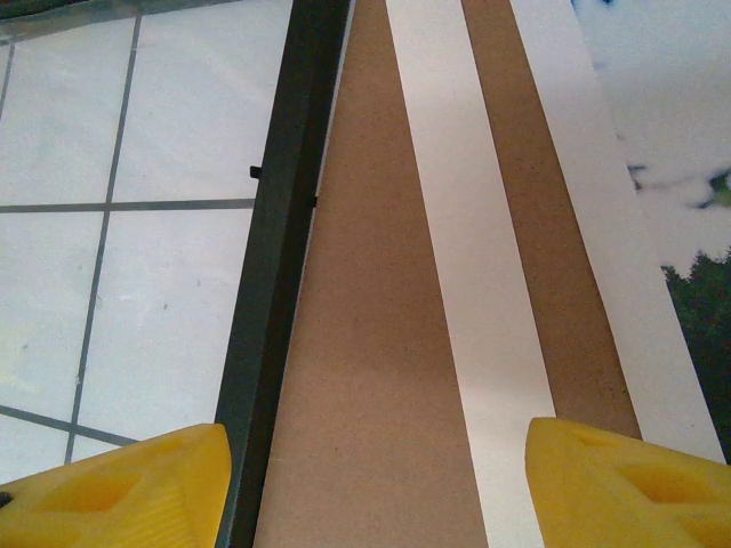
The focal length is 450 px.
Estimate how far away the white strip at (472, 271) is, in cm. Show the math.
Actual size ≈ 2.5 cm
Edge pixels: (438, 278), (521, 263)
Size in pixels = √((521 − 438)² + (278 − 263)²) = 84 px
Depth = focal length × actual size ÷ size in pixels = 450 × 2.5 ÷ 84 = 13.4 cm
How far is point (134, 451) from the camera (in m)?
0.08
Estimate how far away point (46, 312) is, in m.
0.21
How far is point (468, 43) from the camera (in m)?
0.15
